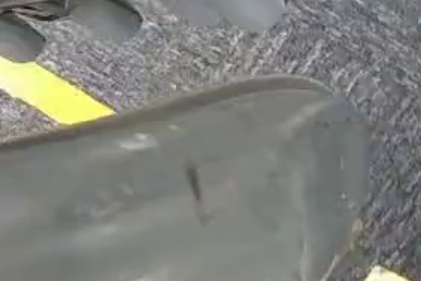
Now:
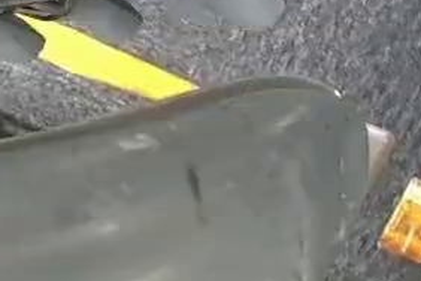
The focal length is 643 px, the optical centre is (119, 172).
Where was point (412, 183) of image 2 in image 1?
[375, 270]
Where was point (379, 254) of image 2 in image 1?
out of view
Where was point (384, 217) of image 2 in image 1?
out of view
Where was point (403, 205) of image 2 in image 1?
out of view
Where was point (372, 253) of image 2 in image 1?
out of view
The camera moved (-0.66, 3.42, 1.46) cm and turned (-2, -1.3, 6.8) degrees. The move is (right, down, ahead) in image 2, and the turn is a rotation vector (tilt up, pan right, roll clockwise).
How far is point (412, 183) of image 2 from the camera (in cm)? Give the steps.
In image 1: (375, 270)
Lens distortion: small
With the camera's turn undone = (375, 270) rotated by (2, 1.3, -6.8) degrees = (400, 216)
Parallax in y = 216 - 183 = 33 px
Pixels from centre = 216 - 172 = 44 px
Depth = (focal length · move down - pixels from centre · move ahead) / parallax = (643 · 3.42 - 44 · 1.46) / 33 = (2199.06 - 64.24) / 33 = 2134.82 / 33 = 64.7 cm
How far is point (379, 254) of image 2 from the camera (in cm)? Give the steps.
In image 1: out of view, so can't triangulate
Depth ≈ 67.1 cm
